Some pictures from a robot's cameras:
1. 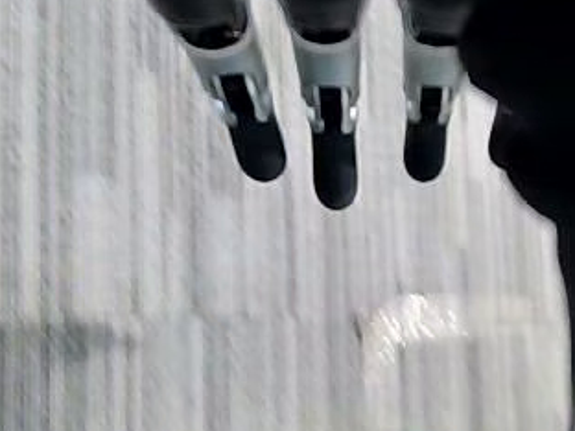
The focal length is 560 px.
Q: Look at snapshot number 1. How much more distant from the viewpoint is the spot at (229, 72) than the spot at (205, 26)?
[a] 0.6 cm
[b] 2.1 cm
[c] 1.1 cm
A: [b]
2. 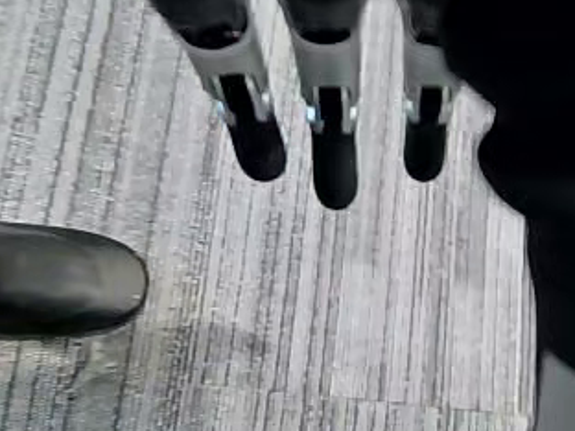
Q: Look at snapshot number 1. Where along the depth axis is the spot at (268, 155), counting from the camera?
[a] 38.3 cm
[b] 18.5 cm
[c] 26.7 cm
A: [b]
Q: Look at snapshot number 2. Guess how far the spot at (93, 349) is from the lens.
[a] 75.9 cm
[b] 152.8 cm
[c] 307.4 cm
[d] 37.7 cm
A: [d]
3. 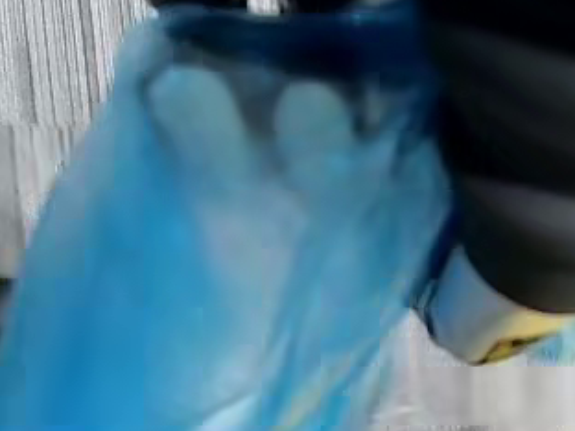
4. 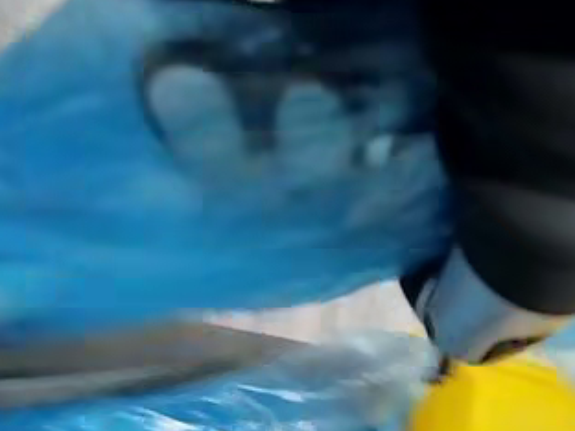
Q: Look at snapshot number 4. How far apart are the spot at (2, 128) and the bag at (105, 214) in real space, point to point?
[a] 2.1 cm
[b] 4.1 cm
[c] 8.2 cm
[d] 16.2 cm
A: [a]
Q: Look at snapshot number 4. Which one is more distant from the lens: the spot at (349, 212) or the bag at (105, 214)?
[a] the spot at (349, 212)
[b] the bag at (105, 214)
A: [b]
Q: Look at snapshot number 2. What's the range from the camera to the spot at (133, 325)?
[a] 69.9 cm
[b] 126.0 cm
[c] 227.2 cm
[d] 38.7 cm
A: [d]
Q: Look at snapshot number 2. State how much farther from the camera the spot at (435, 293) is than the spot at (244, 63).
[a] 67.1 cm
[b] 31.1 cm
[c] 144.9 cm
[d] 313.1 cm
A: [b]
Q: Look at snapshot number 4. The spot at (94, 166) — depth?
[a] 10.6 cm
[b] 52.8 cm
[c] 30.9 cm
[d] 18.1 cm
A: [a]
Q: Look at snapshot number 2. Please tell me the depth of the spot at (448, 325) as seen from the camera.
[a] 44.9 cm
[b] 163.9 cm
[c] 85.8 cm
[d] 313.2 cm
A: [a]
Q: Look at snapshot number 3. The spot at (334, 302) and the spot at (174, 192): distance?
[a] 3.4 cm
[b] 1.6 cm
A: [a]
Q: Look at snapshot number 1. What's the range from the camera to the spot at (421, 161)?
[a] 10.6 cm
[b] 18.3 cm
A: [b]
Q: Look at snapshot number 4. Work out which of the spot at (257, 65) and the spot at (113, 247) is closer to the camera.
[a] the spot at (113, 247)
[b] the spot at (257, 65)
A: [b]
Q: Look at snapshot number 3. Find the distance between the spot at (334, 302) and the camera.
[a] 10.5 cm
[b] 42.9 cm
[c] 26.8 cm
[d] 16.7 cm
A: [a]
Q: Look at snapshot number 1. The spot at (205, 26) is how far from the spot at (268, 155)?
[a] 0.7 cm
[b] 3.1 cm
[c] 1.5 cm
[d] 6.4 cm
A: [d]
